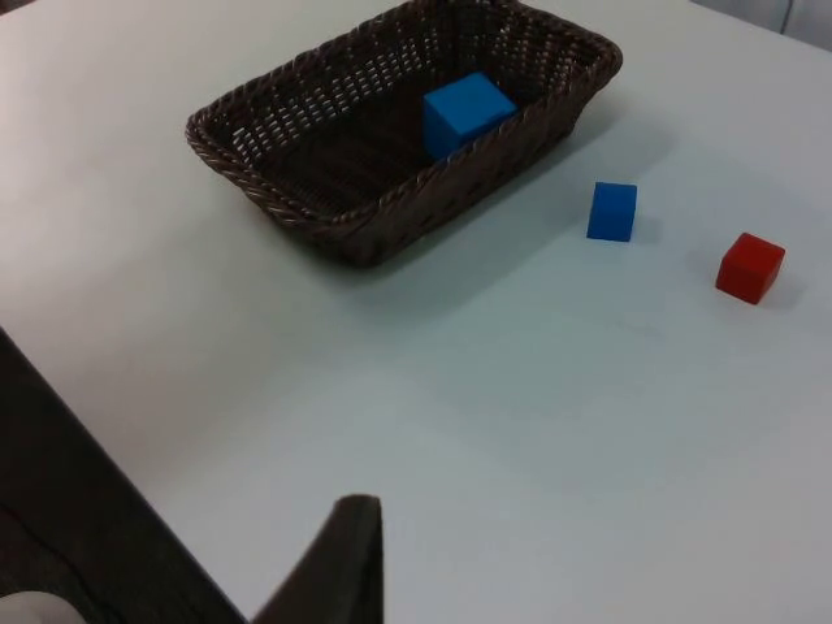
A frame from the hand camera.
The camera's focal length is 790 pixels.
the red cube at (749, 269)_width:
0.03 meters
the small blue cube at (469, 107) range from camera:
0.56 meters
